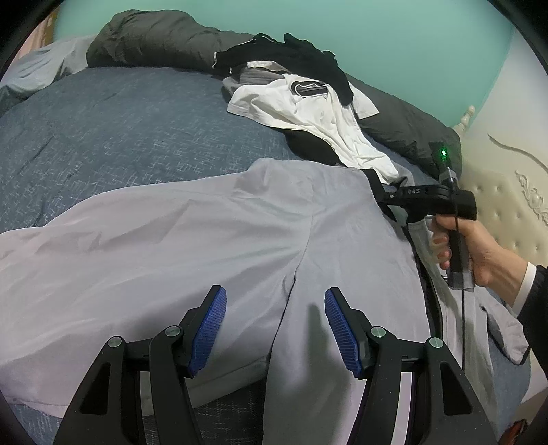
Calculate the distance from the blue bed at <113, 127> to the pale grey jacket at <212, 240>. Give it in centimeters. Format: JSON
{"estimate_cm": 27.7}
Compare the depth of the pale grey jacket at <212, 240> and the spot at pixel <227, 163>; which is closer to the camera? Format: JSON
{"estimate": "pale grey jacket at <212, 240>"}
Depth of the blue bed at <113, 127> from the viewer? Give it in centimeters. Format: JSON
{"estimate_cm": 22.7}
Depth check: which is nearer the camera, the spot at pixel <343, 290> or the spot at pixel <450, 169>? Format: JSON
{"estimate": "spot at pixel <343, 290>"}
nearer the camera? the spot at pixel <358, 97> or the spot at pixel <211, 231>
Format: JSON
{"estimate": "spot at pixel <211, 231>"}
How far away from the viewer does the spot at pixel <337, 316> sit? Give it in centimeters. Format: JSON
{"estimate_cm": 9.9}
From the spot at pixel <343, 290>, how far is the spot at pixel <450, 169>? Give it in centimeters. Format: JSON
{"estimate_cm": 23.9}
